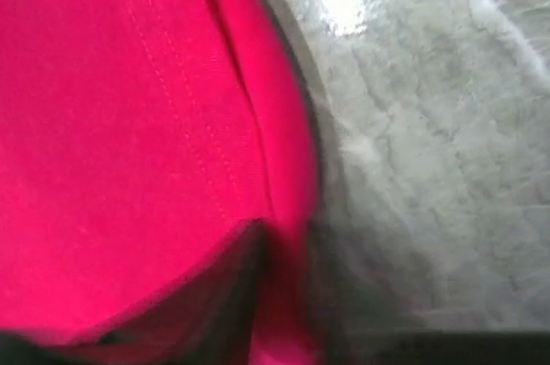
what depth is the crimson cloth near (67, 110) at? ~170 millimetres.
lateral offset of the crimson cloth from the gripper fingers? 65 millimetres to the left.
